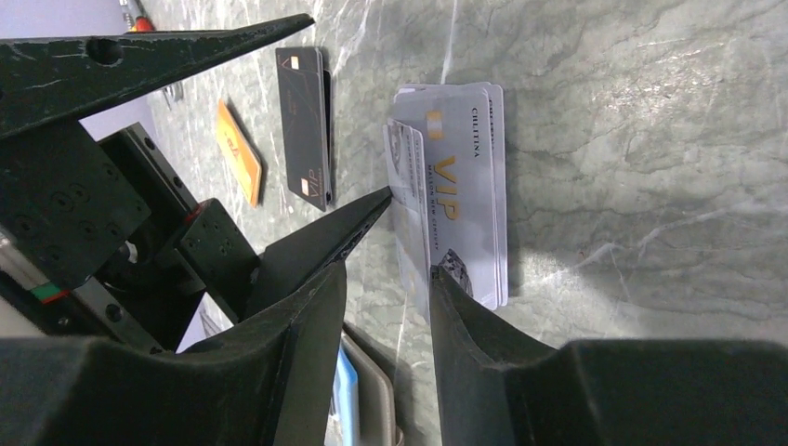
To measure how far the orange card at (236, 149) is from the gripper, holding the tape's zero end at the gripper, which way would the tape run as seen from the camera, left or right?
left
Considering only the black card at (299, 60) and the orange card at (236, 149), is the black card at (299, 60) in the foreground or the background?
the foreground
